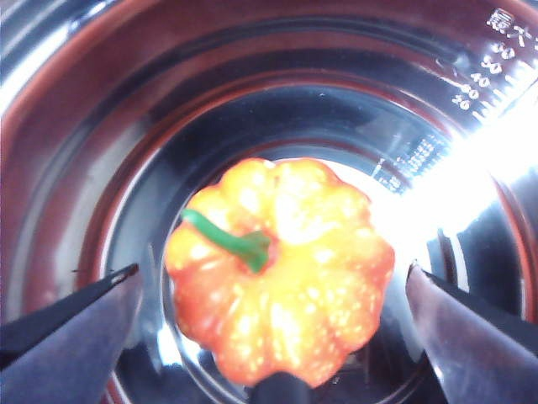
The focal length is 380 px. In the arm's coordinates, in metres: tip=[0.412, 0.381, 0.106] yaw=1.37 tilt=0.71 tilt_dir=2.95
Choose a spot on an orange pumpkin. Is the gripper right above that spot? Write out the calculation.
Orange pumpkin: at (282, 269)
Going straight down, the gripper lands at: (275, 274)
Offset right in the picture: about 0.002 m
Offset up in the picture: about -0.002 m
Picture right, in the arm's axes = (cos(yaw), sin(yaw)) = (cos(1.37), sin(1.37)) = (0.199, 0.980)
Picture up, in the arm's axes = (-sin(yaw), cos(yaw)) = (-0.980, 0.199)
Move = offset right * picture right + offset up * picture up = 0.002 * (0.199, 0.980) + (-0.002) * (-0.980, 0.199) = (0.002, 0.002) m
New position = tip + move = (0.412, 0.381) + (0.002, 0.002) = (0.414, 0.383) m
Length of the move = sqrt(0.002^2 + 0.002^2) = 0.003 m
Lined up (within 0.02 m)? 0.003 < 0.02, so yes
